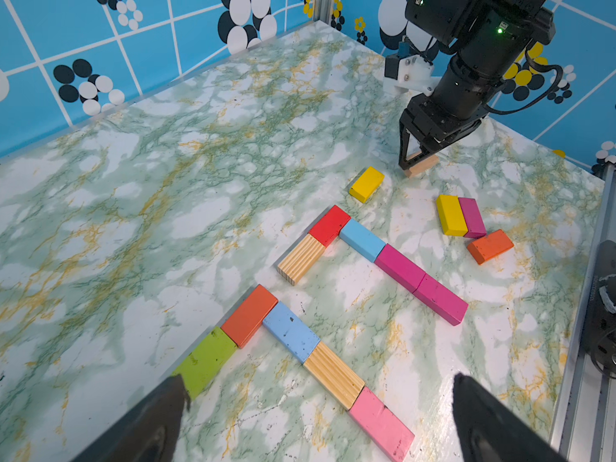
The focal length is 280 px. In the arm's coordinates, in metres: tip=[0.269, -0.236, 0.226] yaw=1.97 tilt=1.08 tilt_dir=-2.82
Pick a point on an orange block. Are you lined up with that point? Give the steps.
Orange block: at (491, 245)
Going straight down, the gripper lands at: (284, 422)
Gap right in the image ~ 0.280 m
Gap up in the image ~ 0.196 m
Image right, in the arm's axes = (cos(yaw), sin(yaw)) = (cos(1.97), sin(1.97)) = (-0.389, 0.921)
Image up, in the arm's axes = (-sin(yaw), cos(yaw)) = (-0.921, -0.389)
Move = gap right * image right + gap up * image up = 0.280 * (-0.389, 0.921) + 0.196 * (-0.921, -0.389) = (-0.289, 0.182) m
New position = tip + move = (0.269, -0.236) + (-0.289, 0.182) = (-0.020, -0.054) m
Distance to move = sqrt((-0.289)**2 + 0.182**2) = 0.342 m
Lined up (within 0.02 m)? 0.342 >= 0.02, so no
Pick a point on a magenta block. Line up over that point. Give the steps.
Magenta block: at (433, 294)
Going straight down, the gripper lands at: (284, 422)
Gap right in the image ~ 0.176 m
Gap up in the image ~ 0.123 m
Image right, in the arm's axes = (cos(yaw), sin(yaw)) = (cos(1.97), sin(1.97)) = (-0.389, 0.921)
Image up, in the arm's axes = (-sin(yaw), cos(yaw)) = (-0.921, -0.389)
Move = gap right * image right + gap up * image up = 0.176 * (-0.389, 0.921) + 0.123 * (-0.921, -0.389) = (-0.182, 0.114) m
New position = tip + move = (0.269, -0.236) + (-0.182, 0.114) = (0.087, -0.122) m
Distance to move = sqrt((-0.182)**2 + 0.114**2) = 0.215 m
Lined up before the move (within 0.02 m)? 0.215 >= 0.02, so no
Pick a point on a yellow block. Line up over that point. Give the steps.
Yellow block: at (450, 213)
Going straight down, the gripper lands at: (284, 422)
Gap right in the image ~ 0.231 m
Gap up in the image ~ 0.244 m
Image right, in the arm's axes = (cos(yaw), sin(yaw)) = (cos(1.97), sin(1.97)) = (-0.389, 0.921)
Image up, in the arm's axes = (-sin(yaw), cos(yaw)) = (-0.921, -0.389)
Move = gap right * image right + gap up * image up = 0.231 * (-0.389, 0.921) + 0.244 * (-0.921, -0.389) = (-0.315, 0.118) m
New position = tip + move = (0.269, -0.236) + (-0.315, 0.118) = (-0.046, -0.118) m
Distance to move = sqrt((-0.315)**2 + 0.118**2) = 0.336 m
Lined up before the move (within 0.02 m)? 0.336 >= 0.02, so no
